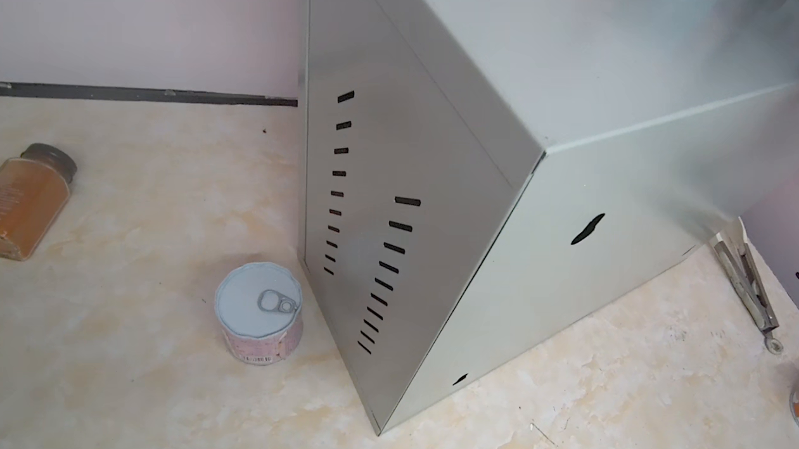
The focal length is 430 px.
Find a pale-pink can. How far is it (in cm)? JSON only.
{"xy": [258, 316], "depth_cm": 38.0}
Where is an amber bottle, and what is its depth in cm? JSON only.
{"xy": [14, 203], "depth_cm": 39.0}
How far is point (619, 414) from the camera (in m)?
0.494
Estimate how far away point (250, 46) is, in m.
0.574
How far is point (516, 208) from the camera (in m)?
0.151
